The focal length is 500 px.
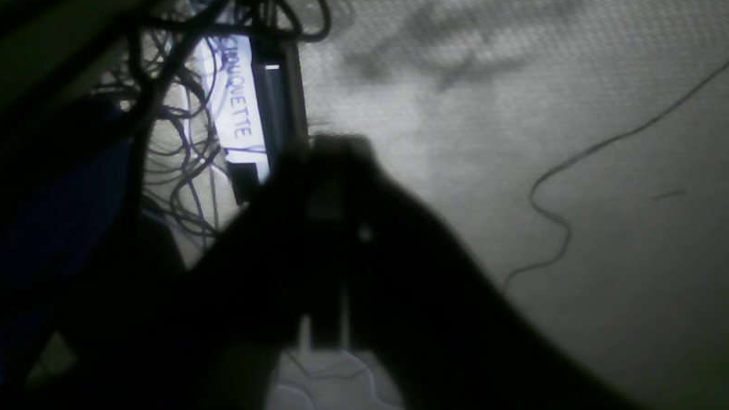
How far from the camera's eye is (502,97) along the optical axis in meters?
0.546

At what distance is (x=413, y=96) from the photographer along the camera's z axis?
0.544 m

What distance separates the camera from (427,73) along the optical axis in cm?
53.2

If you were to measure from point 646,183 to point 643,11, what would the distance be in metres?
0.193

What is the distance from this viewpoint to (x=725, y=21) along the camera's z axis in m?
0.492

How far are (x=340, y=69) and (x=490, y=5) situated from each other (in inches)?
6.23

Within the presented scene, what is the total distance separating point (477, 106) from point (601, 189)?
0.589 feet

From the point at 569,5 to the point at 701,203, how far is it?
287mm

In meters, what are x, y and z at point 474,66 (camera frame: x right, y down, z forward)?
(0.112, -0.143, 0.527)

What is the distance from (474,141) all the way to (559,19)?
0.148 m

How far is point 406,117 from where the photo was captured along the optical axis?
0.558 metres

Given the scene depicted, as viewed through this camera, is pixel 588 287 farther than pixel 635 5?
Yes

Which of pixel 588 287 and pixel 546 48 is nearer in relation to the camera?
pixel 546 48

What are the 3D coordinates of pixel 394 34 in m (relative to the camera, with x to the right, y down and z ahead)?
(0.029, -0.171, 0.506)

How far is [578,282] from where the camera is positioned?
66.9 cm

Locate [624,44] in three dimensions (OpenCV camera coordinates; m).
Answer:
(0.253, -0.158, 0.508)

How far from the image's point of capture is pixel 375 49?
0.514 m

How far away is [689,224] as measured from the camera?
61.5 centimetres

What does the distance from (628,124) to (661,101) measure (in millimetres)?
37

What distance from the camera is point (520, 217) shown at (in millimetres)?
628
